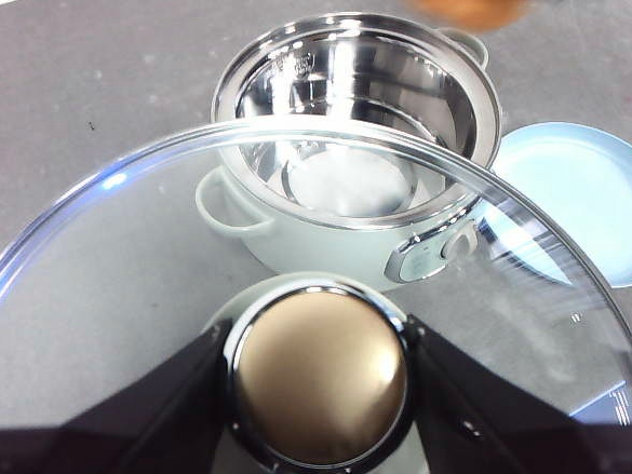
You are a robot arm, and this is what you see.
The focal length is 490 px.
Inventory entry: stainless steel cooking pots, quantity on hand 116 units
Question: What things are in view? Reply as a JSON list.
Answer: ["pot", "glass lid", "light blue plate", "gray surface", "gripper"]

Question: Quick one: depth of the lid at column 93, row 298, in centimeters?
Answer: Looks like 47.0 centimeters.

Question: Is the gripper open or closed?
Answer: Closed on a lid's knob

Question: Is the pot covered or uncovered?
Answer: The pot is uncovered, with its inside showing.

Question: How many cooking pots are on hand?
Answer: There are 116 units on hand.

Question: I'd like to know which is nearer the camera: the spot at pixel column 452, row 160 or the spot at pixel column 267, row 292.
Answer: The nearer one is the spot at pixel column 267, row 292.

